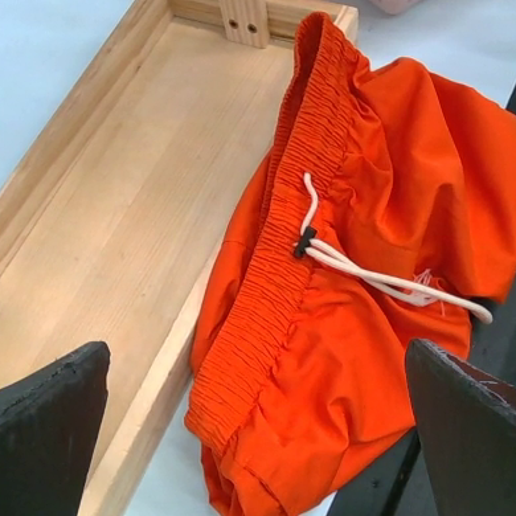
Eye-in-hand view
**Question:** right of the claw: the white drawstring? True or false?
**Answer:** True.

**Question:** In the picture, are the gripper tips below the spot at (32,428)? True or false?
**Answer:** False.

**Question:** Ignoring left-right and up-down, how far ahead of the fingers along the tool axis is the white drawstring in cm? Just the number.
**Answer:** 15.8

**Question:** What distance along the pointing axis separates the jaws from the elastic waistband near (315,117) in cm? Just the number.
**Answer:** 27.4

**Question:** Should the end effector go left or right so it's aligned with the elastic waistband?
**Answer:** right

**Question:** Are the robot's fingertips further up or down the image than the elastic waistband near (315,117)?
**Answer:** Down.

